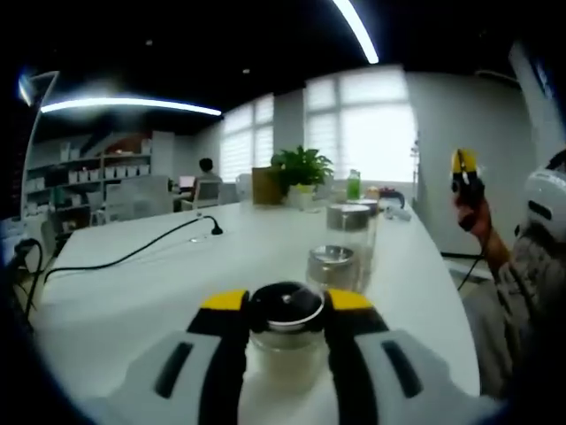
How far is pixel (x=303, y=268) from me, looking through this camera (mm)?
roughly 323mm
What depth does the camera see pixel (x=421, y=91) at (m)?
roughly 1.619m
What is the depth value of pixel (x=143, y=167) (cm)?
roughly 360.2cm
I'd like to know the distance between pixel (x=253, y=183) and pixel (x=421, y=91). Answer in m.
roughly 2.525m
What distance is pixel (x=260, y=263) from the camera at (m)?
roughly 0.345m
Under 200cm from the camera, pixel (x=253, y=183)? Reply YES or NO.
YES
